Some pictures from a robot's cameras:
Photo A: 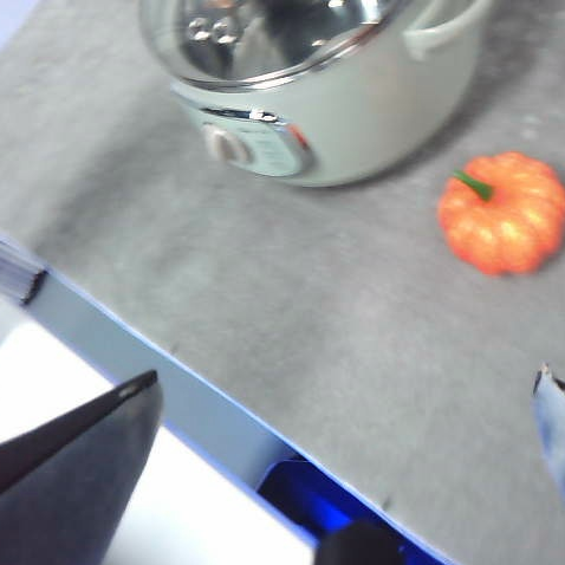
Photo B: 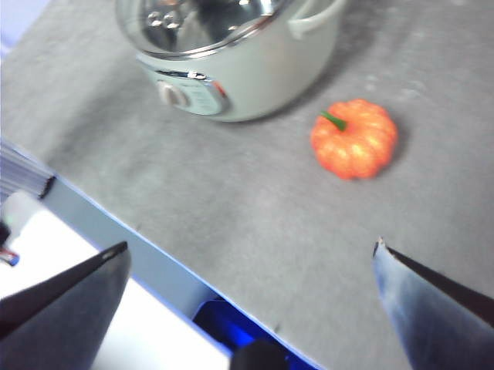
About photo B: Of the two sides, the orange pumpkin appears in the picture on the right.
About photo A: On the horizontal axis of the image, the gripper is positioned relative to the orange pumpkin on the left.
